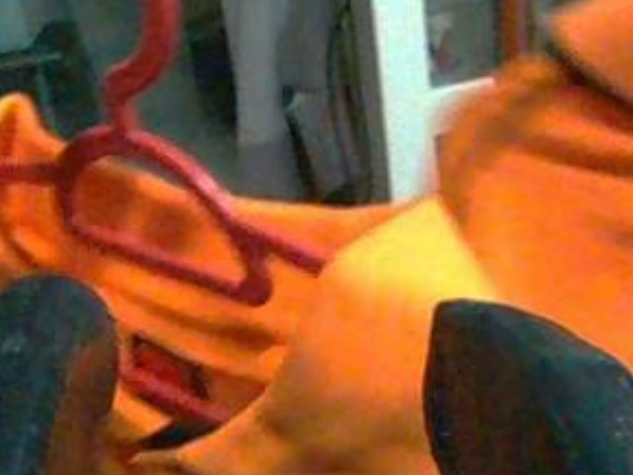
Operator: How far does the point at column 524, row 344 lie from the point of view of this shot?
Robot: approximately 85 mm
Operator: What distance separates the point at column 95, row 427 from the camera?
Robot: approximately 87 mm
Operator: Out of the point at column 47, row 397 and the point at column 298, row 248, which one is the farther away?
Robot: the point at column 298, row 248
